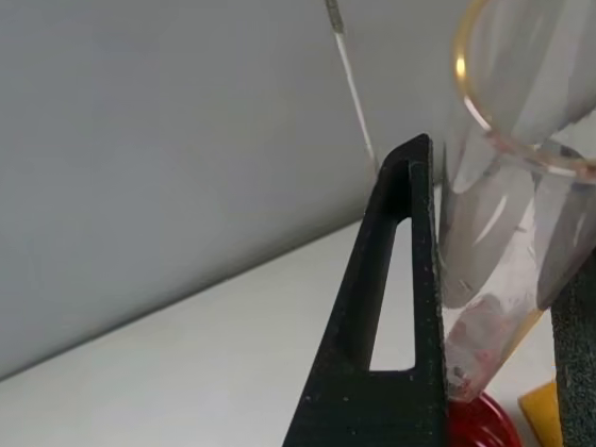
What distance separates point 298,351 from the camera? Answer: around 43.8 centimeters
Estimate the distance between the camera and point 292,29. Answer: around 33.8 centimeters
How much distance separates the camera from point 247,347? Answer: around 45.0 centimeters
Depth reading at point 386,390? Answer: around 8.1 centimeters
